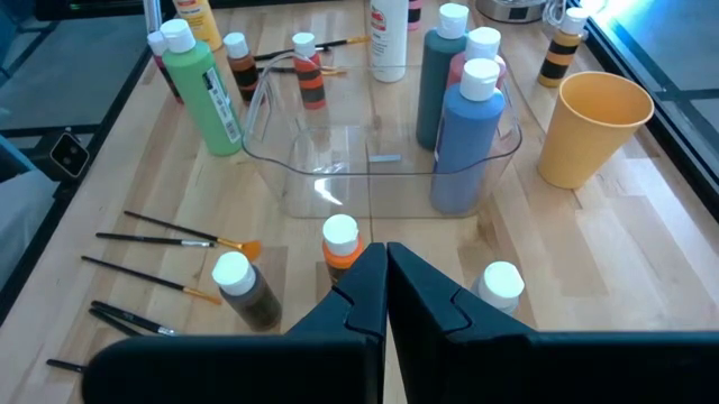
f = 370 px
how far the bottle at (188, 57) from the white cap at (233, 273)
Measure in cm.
Around 23.7 centimeters, point to point.
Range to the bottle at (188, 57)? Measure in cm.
Depth: 36.6 centimeters.
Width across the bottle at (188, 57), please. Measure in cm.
Maybe 4.5 centimeters.
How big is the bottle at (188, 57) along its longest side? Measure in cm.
I'd guess 16.3 centimeters.
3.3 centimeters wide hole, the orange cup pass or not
no
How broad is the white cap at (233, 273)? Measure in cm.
The white cap at (233, 273): about 3.1 centimeters.
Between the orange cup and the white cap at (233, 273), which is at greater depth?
The orange cup is the farther one.
